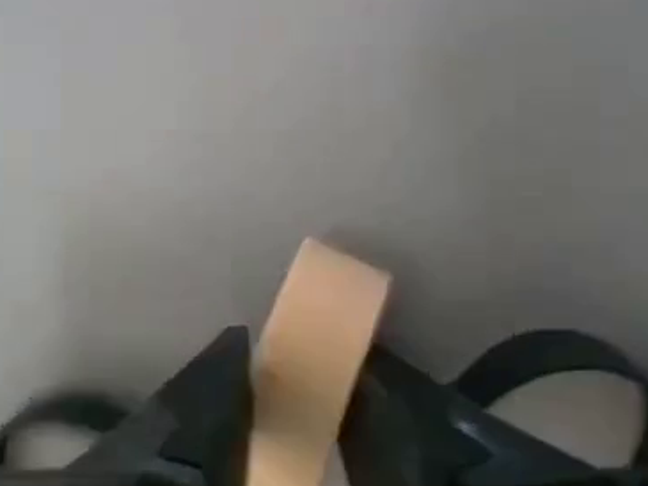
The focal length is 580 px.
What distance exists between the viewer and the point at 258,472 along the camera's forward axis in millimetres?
94

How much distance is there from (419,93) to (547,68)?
22 millimetres

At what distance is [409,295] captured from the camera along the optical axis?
4.57 inches

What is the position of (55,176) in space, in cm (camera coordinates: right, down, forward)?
(-5.4, -1.4, 11.0)

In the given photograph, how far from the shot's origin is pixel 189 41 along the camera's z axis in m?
0.104

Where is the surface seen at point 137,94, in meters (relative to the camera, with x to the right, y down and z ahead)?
(-0.036, -0.028, 0.106)

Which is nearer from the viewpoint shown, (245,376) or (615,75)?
(245,376)

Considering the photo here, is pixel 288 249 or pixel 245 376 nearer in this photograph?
pixel 245 376

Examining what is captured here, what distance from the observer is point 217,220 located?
0.113m

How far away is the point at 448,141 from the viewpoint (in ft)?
0.357

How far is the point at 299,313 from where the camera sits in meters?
0.091

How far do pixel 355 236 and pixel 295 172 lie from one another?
0.017 meters

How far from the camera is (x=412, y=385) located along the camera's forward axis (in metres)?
0.081

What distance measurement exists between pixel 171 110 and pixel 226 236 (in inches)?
1.05

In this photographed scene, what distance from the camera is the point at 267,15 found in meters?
0.103

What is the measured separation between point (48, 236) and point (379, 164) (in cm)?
6.9

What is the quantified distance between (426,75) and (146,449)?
3.11 inches

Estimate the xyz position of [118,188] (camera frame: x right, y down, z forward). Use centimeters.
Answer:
(-4.1, -1.1, 11.1)

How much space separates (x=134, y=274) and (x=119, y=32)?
47 millimetres

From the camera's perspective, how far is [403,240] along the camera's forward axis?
11.3 centimetres
